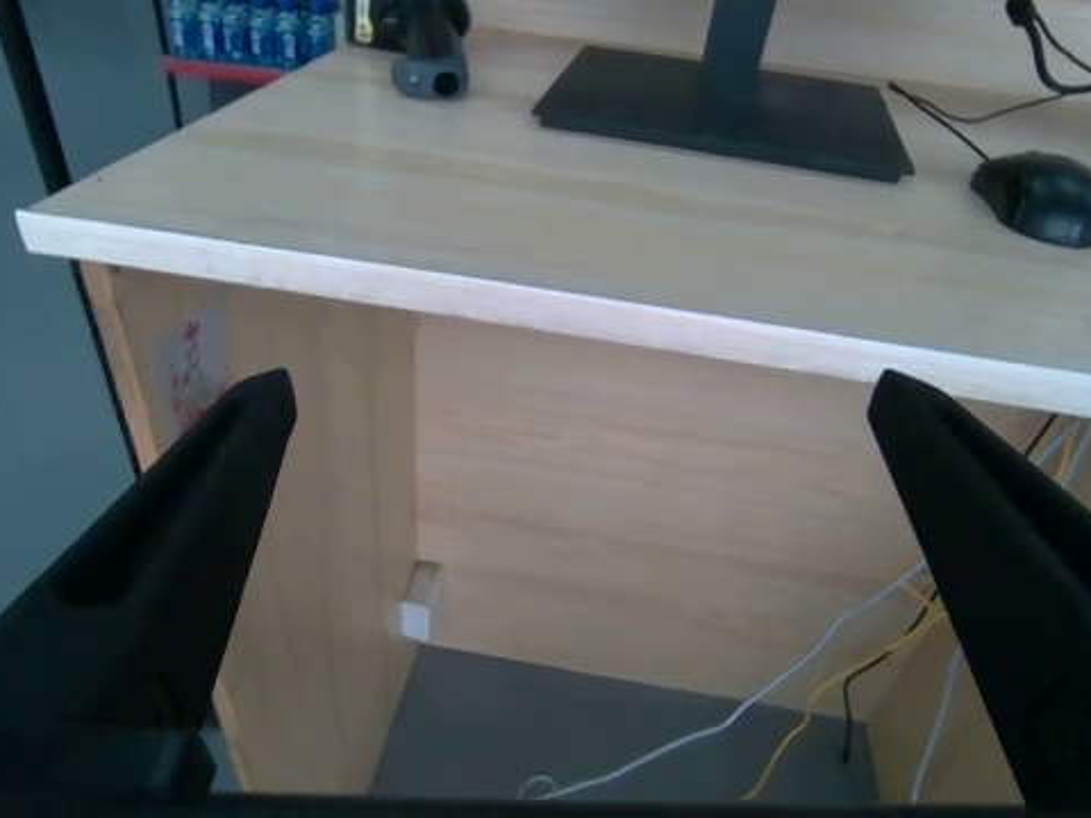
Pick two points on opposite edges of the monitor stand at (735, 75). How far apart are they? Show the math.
Actual span ≈ 21.3 cm
Opposite edges: (583, 51), (884, 100)
Apparent span = √((884 - 583)² + (100 - 51)²) = 305 px
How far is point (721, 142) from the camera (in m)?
0.422
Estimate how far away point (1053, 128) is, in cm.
53.5
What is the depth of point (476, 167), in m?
0.378
